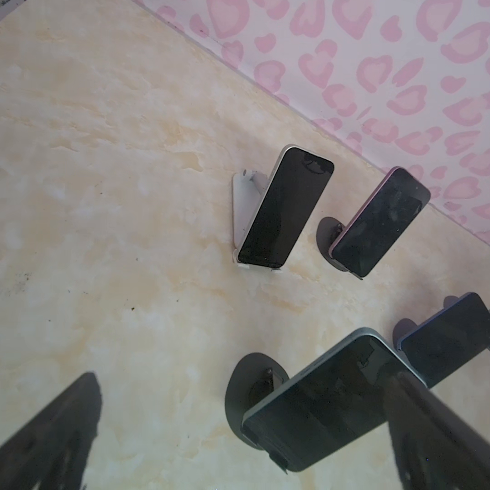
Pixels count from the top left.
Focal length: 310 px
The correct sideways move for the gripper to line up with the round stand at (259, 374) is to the right.
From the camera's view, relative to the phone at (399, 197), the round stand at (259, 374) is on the left.
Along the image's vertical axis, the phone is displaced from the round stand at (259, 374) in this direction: up.
